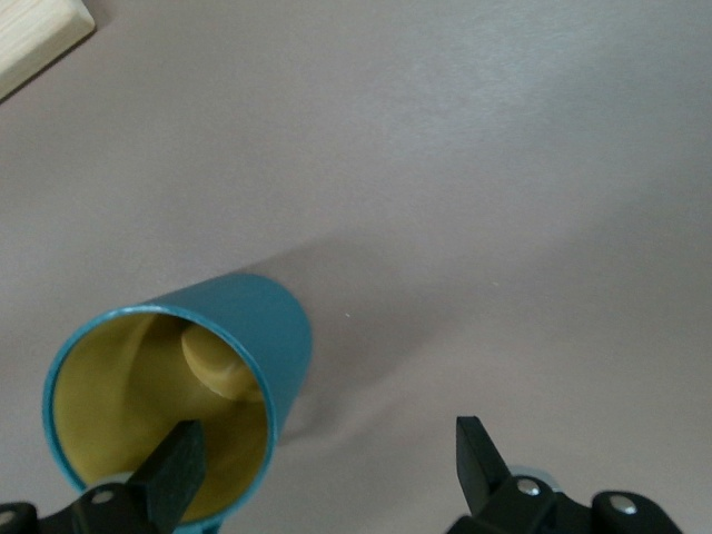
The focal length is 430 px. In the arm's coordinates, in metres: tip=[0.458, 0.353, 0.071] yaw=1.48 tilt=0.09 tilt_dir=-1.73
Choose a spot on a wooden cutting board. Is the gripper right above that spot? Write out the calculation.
Wooden cutting board: pixel (38, 28)
Going straight down, the gripper lands at: (349, 364)
Error right in the image: about -0.153 m
Error up in the image: about 0.175 m
Image right, in the arm's axes = (cos(yaw), sin(yaw)) = (cos(1.48), sin(1.48)) = (0.091, 0.996)
Image up, in the arm's axes = (-sin(yaw), cos(yaw)) = (-0.996, 0.091)
Move = error right * image right + error up * image up = -0.153 * (0.091, 0.996) + 0.175 * (-0.996, 0.091) = (-0.188, -0.136) m
New position = tip + move = (0.458, 0.353) + (-0.188, -0.136) = (0.270, 0.217) m
Length of the move = sqrt((-0.188)^2 + (-0.136)^2) = 0.232 m
Lined up (within 0.02 m)? 0.232 >= 0.02, so no
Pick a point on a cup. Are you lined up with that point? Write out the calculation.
Cup: pixel (216, 350)
Going straight down, the gripper lands at: (349, 364)
Error right in the image: about -0.068 m
Error up in the image: about 0.010 m
Image right, in the arm's axes = (cos(yaw), sin(yaw)) = (cos(1.48), sin(1.48)) = (0.091, 0.996)
Image up, in the arm's axes = (-sin(yaw), cos(yaw)) = (-0.996, 0.091)
Move = error right * image right + error up * image up = -0.068 * (0.091, 0.996) + 0.010 * (-0.996, 0.091) = (-0.016, -0.067) m
New position = tip + move = (0.458, 0.353) + (-0.016, -0.067) = (0.442, 0.286) m
Length of the move = sqrt((-0.016)^2 + (-0.067)^2) = 0.069 m
Lined up (within 0.02 m)? 0.069 >= 0.02, so no
